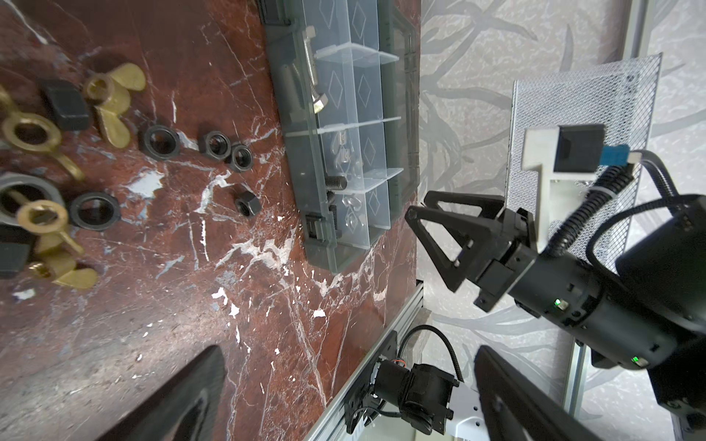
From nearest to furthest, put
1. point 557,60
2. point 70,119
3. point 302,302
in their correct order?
point 70,119
point 302,302
point 557,60

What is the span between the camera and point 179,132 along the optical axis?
182 mm

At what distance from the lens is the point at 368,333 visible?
0.468 meters

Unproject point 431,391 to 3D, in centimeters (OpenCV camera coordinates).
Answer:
(13.4, 26.7, 41.0)

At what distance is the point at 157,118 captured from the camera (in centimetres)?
17.0

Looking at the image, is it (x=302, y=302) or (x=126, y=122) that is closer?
(x=126, y=122)

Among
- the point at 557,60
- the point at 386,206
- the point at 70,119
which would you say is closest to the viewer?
the point at 70,119

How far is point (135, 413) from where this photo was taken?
0.064 m

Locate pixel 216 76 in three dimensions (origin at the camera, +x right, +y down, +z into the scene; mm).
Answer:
(-109, -109, 200)

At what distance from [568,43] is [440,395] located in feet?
2.154

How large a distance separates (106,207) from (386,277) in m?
0.449

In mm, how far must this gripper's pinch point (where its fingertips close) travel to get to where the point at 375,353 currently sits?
445

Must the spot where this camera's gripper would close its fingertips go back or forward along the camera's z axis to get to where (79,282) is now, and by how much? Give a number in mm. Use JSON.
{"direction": "forward", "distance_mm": 46}

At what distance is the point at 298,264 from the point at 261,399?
5.52 inches

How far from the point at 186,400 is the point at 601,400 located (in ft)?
2.819

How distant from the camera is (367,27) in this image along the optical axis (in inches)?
11.54

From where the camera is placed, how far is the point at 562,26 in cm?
47.8

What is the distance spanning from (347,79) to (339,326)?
0.319 m

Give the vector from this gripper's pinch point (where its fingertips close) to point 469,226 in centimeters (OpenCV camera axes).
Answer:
(9.8, -4.5, 10.7)

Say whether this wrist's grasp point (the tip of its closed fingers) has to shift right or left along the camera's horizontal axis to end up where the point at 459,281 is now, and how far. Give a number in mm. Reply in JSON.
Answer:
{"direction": "right", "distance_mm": 93}

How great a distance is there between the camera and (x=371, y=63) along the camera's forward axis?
30.4cm

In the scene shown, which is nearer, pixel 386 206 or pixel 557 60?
pixel 386 206

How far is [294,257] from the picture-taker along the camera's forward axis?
29.1cm

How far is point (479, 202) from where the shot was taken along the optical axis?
26.2 centimetres

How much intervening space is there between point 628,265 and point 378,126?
0.264m

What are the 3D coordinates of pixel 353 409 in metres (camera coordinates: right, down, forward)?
(0.006, 0.307, 0.426)

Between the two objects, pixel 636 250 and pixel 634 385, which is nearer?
pixel 636 250
